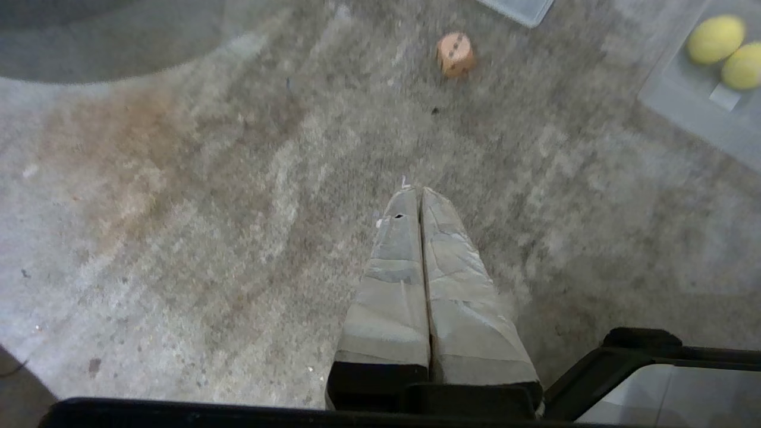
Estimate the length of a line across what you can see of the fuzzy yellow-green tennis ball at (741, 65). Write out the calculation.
True span: about 6.3 cm
Edges: (741, 47), (741, 89)
Span in the image = 89 - 47 = 42 px
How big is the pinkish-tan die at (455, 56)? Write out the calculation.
True span: about 6.5 cm
Edges: (449, 34), (461, 74)
Span in the image = sqrt((461 - 449)^2 + (74 - 34)^2) = 42 px
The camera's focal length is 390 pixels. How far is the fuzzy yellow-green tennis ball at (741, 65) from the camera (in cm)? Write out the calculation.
Distance from the camera = focal length * true span / span in the image = 390 * 6.3 / 42 = 58.5 cm
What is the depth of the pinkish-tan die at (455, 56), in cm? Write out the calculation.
Distance from the camera = focal length * true span / span in the image = 390 * 6.5 / 42 = 60.4 cm
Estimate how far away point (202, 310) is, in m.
0.611
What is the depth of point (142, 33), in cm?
67.1
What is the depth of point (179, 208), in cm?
63.2
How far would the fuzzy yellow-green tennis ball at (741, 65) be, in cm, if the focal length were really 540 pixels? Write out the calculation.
Distance from the camera = focal length * true span / span in the image = 540 * 6.3 / 42 = 81.0 cm
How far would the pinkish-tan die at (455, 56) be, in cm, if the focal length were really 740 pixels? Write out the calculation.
Distance from the camera = focal length * true span / span in the image = 740 * 6.5 / 42 = 114.5 cm
